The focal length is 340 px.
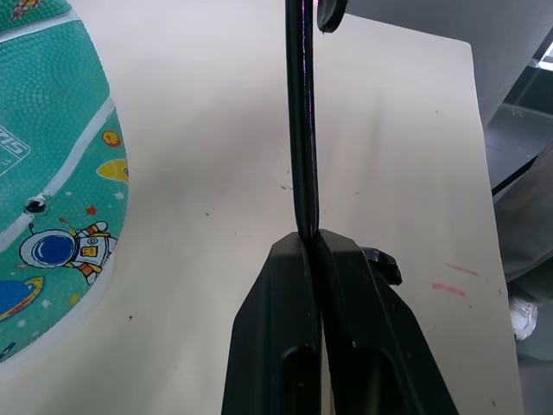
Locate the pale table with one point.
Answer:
(217, 155)

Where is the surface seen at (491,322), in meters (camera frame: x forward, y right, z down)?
(0.193, 0.124, 0.068)

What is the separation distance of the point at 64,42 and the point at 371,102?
0.276 metres

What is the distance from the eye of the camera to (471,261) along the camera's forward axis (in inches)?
8.71

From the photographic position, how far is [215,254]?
7.99 inches

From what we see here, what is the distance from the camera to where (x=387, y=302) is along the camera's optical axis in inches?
2.62

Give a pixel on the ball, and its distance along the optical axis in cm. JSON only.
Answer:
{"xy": [48, 172], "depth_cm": 14.7}

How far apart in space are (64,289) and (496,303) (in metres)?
0.227

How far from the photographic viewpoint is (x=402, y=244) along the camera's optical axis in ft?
0.737

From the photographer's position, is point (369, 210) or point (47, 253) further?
point (369, 210)

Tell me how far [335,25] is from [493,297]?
194mm

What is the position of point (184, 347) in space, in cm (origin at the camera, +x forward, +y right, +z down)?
(16.5, -4.4, 7.0)

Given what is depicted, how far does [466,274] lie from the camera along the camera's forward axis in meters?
0.214

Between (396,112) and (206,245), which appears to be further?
(396,112)

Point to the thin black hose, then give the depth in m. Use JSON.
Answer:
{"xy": [301, 130], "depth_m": 0.084}

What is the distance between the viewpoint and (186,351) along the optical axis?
164 mm

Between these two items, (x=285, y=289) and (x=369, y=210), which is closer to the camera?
(x=285, y=289)

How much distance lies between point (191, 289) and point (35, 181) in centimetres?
9.0

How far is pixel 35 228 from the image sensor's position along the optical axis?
0.442 feet

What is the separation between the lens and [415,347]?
0.060 m
